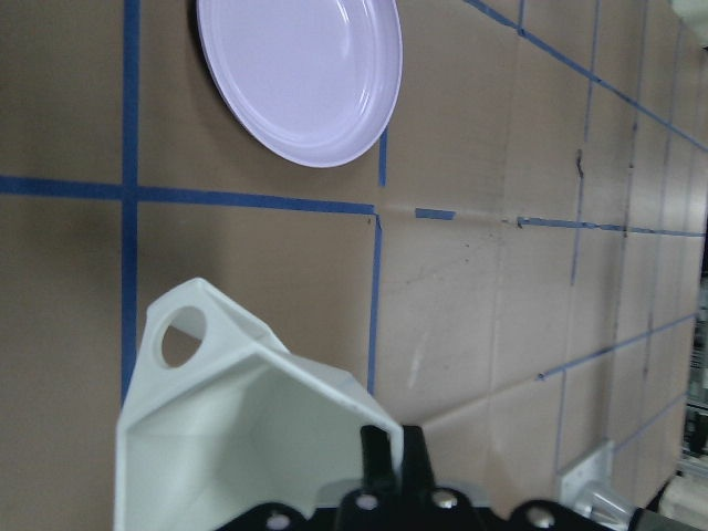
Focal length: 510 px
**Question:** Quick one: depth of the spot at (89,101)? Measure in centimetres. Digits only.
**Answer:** 30.4

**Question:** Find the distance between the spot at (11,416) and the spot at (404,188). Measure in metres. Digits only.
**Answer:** 0.375

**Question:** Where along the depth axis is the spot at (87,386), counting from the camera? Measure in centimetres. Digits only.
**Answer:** 32.1

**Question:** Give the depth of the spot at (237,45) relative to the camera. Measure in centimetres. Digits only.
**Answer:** 36.3

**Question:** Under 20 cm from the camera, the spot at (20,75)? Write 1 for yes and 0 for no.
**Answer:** 0

